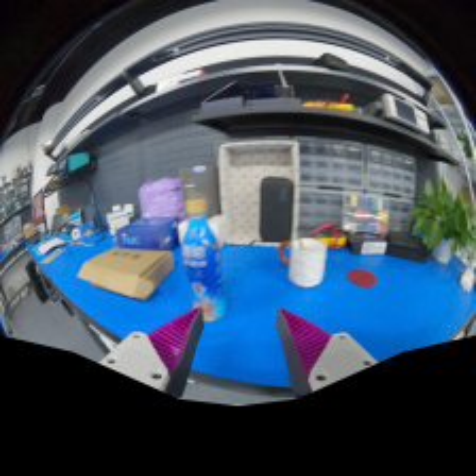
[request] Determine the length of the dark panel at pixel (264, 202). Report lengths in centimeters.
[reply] 20.1 centimeters
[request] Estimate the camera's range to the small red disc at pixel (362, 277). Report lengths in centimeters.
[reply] 35.5 centimeters
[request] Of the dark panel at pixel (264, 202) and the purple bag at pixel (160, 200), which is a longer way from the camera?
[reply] the purple bag
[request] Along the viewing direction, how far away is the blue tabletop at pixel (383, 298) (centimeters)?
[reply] 27.1 centimeters
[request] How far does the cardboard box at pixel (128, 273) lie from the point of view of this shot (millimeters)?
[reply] 321 millimeters
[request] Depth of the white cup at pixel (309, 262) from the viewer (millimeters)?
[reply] 337 millimeters
